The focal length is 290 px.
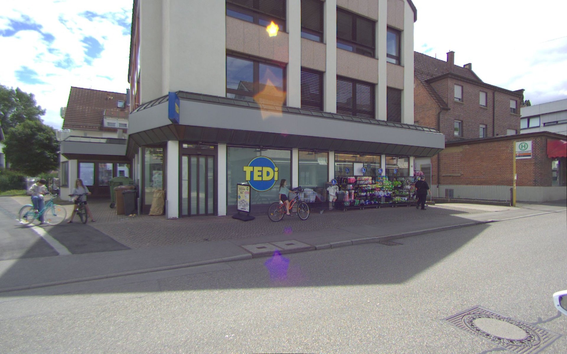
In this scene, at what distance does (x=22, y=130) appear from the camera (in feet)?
119

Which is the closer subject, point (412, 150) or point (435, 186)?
point (412, 150)

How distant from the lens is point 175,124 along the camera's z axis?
349 inches

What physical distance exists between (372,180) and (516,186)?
478 inches

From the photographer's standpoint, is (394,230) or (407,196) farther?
(407,196)

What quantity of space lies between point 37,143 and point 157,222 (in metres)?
40.2

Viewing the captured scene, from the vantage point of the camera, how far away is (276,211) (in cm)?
1003

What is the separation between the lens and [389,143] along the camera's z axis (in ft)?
44.5

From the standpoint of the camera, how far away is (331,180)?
510 inches

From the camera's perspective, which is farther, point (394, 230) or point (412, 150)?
point (412, 150)

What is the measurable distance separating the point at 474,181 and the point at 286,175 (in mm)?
16793

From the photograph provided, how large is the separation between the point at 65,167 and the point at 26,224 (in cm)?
1400

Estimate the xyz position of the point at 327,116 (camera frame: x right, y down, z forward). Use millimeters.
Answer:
(1682, -2432, 11772)

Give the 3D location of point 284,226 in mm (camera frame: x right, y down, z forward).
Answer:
(-22, 1390, 8844)

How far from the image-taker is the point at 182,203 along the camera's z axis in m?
10.0

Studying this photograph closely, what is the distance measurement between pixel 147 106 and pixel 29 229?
4623 millimetres

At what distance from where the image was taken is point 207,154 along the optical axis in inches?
410

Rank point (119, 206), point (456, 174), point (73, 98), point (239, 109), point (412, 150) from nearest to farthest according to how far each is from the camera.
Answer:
point (239, 109)
point (119, 206)
point (412, 150)
point (456, 174)
point (73, 98)

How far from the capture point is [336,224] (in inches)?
363

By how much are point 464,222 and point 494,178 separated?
12878 millimetres

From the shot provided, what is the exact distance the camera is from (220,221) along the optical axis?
9.21 metres

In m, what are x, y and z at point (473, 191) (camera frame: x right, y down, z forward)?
(13.82, 0.85, 21.41)

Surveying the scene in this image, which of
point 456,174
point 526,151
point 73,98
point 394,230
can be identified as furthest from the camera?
point 73,98
